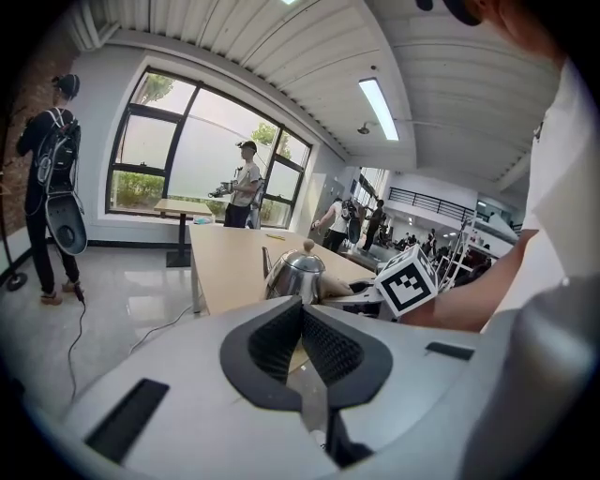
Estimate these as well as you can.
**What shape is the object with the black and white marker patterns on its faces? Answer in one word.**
Cube

**Camera-to-kettle seen at [294, 275] range? Reply in plain English.**
The z-distance from the camera to the kettle seen at [294, 275] is 26cm.

**Based on this photo, what's the distance between the kettle seen at [294, 275] and the spot at [336, 283]? Reply in plain English.**
Going straight from the kettle seen at [294, 275] to the spot at [336, 283] covers 8cm.

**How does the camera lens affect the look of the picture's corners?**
The wide fisheye view leaves the corners dark and makes straight lines near the edges look curved.

**depth of the spot at [284, 178]
Reply in plain English.**
Seen from the camera, the spot at [284, 178] lies at a depth of 296cm.

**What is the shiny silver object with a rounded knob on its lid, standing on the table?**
It is a metal kettle.

